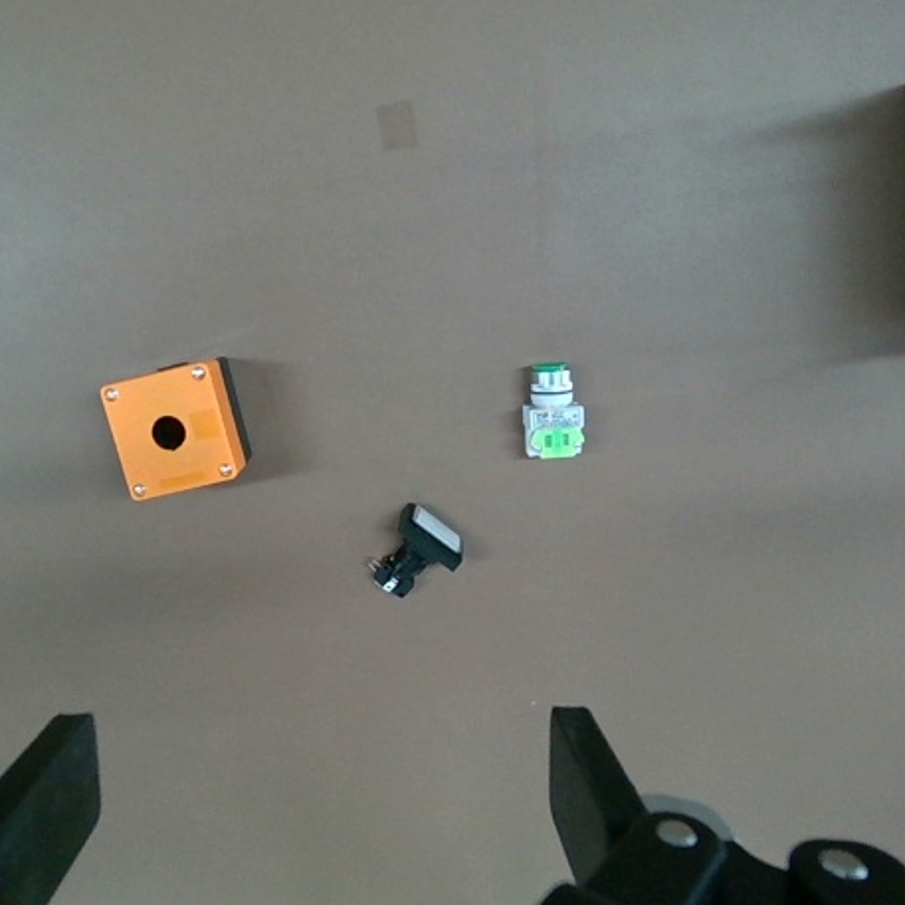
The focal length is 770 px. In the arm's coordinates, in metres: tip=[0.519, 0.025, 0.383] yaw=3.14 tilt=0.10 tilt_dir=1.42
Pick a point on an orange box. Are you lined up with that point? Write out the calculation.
Orange box: pixel (175, 418)
Where the gripper would land: (370, 422)
Gap right in the picture ≈ -0.123 m
Gap up in the picture ≈ 0.015 m
Picture right, in the arm's axes = (cos(yaw), sin(yaw)) = (cos(3.14), sin(3.14)) = (-1.000, 0.002)
Picture up, in the arm's axes = (-sin(yaw), cos(yaw)) = (-0.002, -1.000)
Move = gap right · picture right + gap up · picture up = -0.123 · (-1.000, 0.002) + 0.015 · (-0.002, -1.000) = (0.123, -0.015) m
Target = tip + move = (0.519, 0.025) + (0.123, -0.015) = (0.642, 0.010) m
Length of the move = √(0.123² + (-0.015)²) = 0.124 m
Lined up (within 0.02 m)? 0.124 ≥ 0.02, so no
